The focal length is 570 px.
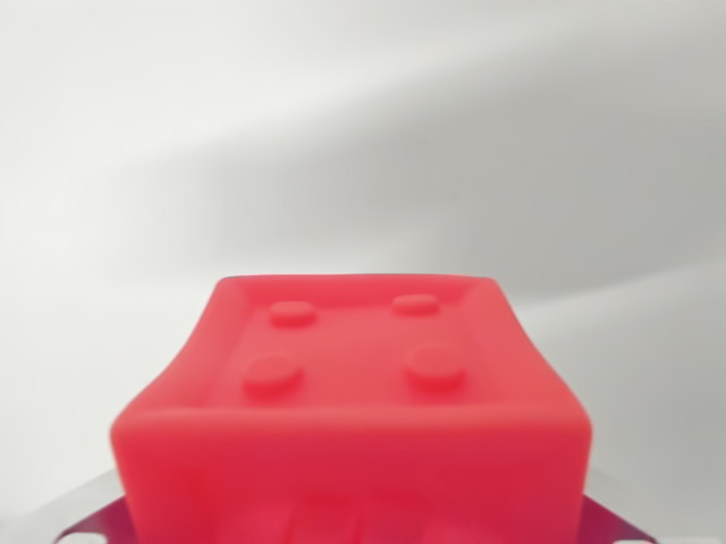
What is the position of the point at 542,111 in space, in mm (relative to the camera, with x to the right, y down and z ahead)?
(55, -53, 187)

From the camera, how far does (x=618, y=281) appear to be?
0.669 ft

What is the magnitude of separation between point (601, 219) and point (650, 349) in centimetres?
5.4

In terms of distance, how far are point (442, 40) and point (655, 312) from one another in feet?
0.396

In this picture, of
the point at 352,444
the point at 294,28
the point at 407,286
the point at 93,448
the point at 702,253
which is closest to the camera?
the point at 352,444

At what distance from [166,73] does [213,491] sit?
15.3cm

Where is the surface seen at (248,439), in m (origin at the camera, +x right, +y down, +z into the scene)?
(-0.014, 0.019, 0.065)

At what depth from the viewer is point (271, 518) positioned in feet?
0.231

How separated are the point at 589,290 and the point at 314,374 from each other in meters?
0.155

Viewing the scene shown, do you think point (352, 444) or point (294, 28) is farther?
point (294, 28)

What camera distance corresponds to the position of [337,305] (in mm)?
96

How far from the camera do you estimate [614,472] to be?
0.227 meters

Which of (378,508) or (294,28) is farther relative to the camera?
(294,28)

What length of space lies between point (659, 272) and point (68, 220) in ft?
0.674

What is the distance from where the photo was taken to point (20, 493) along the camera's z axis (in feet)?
0.752

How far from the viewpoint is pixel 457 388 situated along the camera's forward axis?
0.236 ft

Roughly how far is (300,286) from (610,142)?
0.136 metres

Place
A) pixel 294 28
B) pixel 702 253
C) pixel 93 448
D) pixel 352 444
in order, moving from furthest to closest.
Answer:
pixel 93 448
pixel 702 253
pixel 294 28
pixel 352 444

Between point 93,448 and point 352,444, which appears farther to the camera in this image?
point 93,448

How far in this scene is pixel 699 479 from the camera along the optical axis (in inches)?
8.96

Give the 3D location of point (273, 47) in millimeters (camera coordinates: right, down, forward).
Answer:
(-31, -71, 182)

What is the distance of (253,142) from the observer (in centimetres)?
19.0

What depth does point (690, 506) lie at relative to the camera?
0.231 meters
